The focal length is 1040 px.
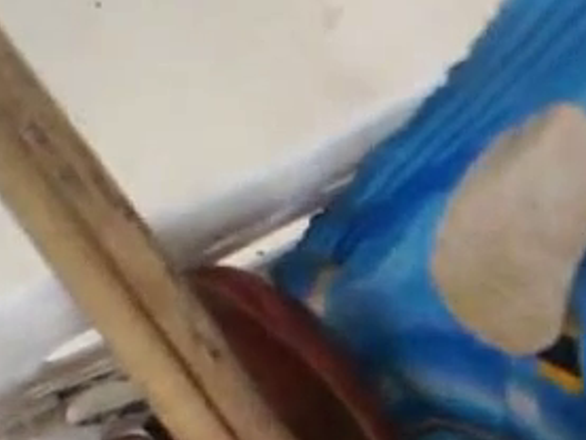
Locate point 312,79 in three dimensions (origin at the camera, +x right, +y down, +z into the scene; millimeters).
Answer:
(4, -31, 230)

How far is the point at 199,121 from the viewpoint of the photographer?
0.228 meters

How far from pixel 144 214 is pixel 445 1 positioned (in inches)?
3.21

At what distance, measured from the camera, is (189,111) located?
8.99 inches

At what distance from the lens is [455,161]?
11.1 centimetres

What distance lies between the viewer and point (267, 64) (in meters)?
0.231

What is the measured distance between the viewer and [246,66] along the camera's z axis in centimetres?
23.1

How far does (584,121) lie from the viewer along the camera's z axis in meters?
0.100

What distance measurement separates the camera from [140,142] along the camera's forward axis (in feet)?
0.744

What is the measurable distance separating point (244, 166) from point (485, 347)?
0.391ft

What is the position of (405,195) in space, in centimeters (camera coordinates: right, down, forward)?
(1.3, -0.3, 11.8)

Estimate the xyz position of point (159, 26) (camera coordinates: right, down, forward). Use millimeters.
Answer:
(-29, -42, 232)

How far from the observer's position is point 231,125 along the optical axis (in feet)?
0.748

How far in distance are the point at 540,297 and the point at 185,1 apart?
0.146m

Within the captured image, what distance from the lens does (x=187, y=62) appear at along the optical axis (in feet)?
0.756
